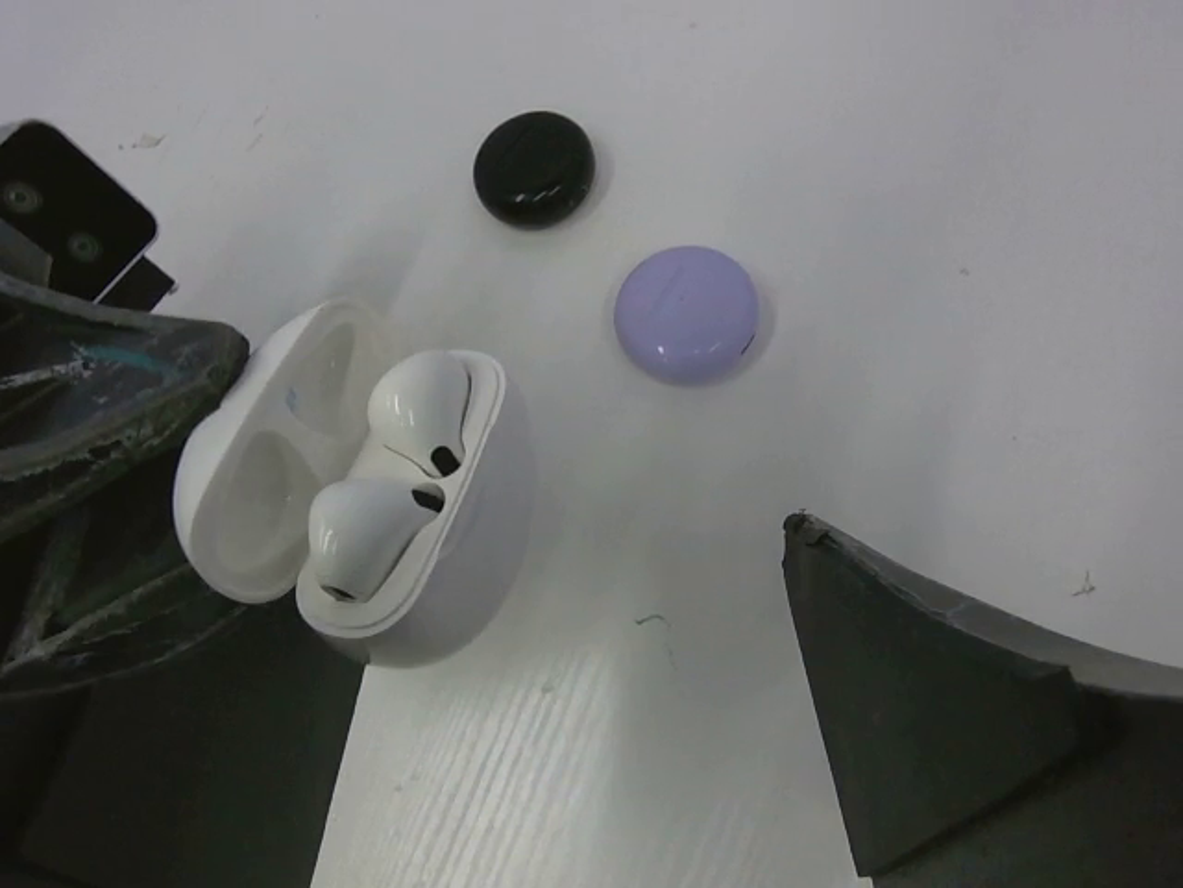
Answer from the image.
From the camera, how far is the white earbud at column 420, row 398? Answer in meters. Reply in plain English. The white earbud at column 420, row 398 appears at a camera distance of 0.100 meters.
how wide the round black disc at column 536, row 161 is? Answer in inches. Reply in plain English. The true width of the round black disc at column 536, row 161 is 1.9 inches.
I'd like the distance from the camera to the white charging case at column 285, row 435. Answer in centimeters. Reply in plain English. In this image, the depth of the white charging case at column 285, row 435 is roughly 9.9 centimeters.
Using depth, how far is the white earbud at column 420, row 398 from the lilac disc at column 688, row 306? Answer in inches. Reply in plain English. The lilac disc at column 688, row 306 lies at a distance from the white earbud at column 420, row 398 of about 6.0 inches.
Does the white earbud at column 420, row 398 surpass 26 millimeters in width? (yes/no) no
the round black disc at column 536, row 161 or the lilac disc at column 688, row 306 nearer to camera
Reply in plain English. Out of the round black disc at column 536, row 161 and the lilac disc at column 688, row 306, closest to the camera is the lilac disc.
